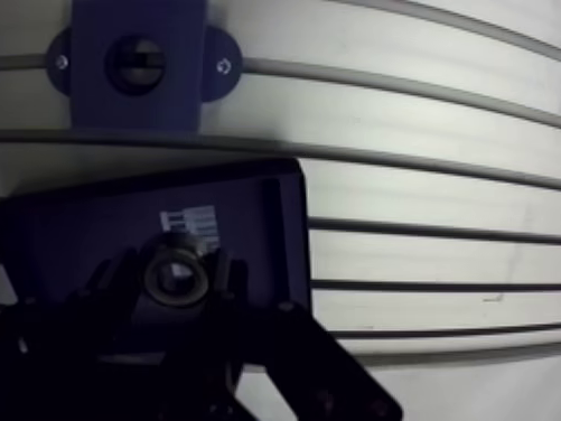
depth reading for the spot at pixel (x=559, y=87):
264 mm.
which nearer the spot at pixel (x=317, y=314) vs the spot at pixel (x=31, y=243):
The spot at pixel (x=31, y=243).
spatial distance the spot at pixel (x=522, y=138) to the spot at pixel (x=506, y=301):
153 mm.
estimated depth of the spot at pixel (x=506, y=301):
346 mm.
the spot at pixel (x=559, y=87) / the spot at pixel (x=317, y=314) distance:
259 mm.
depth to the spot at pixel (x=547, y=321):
367 mm.
